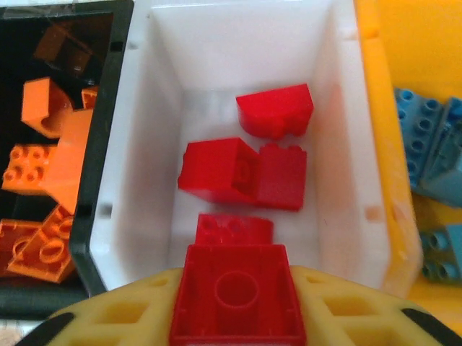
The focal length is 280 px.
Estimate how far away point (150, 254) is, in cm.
15.4
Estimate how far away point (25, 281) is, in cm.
15.3
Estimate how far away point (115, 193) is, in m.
0.123
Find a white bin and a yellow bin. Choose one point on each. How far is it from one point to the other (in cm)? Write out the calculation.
White bin: pixel (196, 54), depth ~ 19.0 cm
Yellow bin: pixel (411, 37), depth ~ 17.1 cm
Gap in the image plane ~ 13.4 cm
Depth gap = 19.0 - 17.1 = 1.9 cm
Distance = sqrt(gap in the image plane**2 + depth gap**2) = sqrt(13.4**2 + 1.9**2) = 13.5 cm
